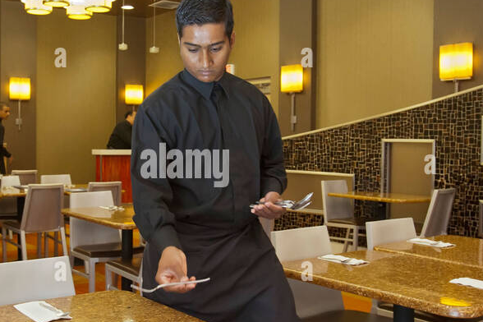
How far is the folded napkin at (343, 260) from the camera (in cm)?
289.5
